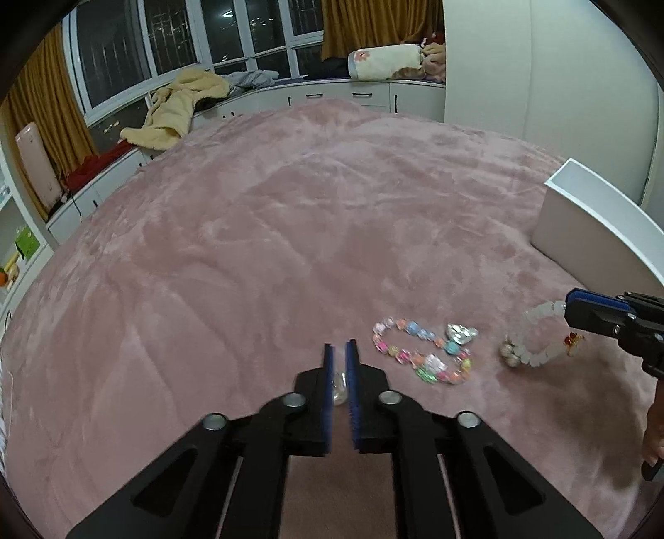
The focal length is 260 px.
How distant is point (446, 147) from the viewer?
1.398 ft

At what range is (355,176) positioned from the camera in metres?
0.356

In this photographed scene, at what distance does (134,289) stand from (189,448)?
288 millimetres

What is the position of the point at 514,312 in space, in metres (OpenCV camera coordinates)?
(0.175, 0.026, 0.203)

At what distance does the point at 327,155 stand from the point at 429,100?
1.203m

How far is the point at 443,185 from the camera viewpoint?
0.339 metres

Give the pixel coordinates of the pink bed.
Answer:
(291, 228)

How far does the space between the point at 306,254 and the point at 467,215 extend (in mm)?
214

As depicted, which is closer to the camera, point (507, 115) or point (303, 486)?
point (303, 486)

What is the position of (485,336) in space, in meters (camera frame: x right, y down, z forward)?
(0.135, 0.046, 0.196)

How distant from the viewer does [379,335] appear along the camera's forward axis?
0.207 meters

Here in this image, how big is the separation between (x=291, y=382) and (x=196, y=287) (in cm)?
14.5

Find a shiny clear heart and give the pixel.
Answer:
[461, 333]

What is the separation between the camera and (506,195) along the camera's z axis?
0.319 m

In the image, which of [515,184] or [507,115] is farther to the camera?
[507,115]

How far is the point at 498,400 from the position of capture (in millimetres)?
160

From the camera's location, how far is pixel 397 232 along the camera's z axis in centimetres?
27.9

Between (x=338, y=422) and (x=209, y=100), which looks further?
(x=209, y=100)

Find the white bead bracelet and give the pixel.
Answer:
(535,332)

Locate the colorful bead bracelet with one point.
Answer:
[419,353]

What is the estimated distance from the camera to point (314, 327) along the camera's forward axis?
216mm
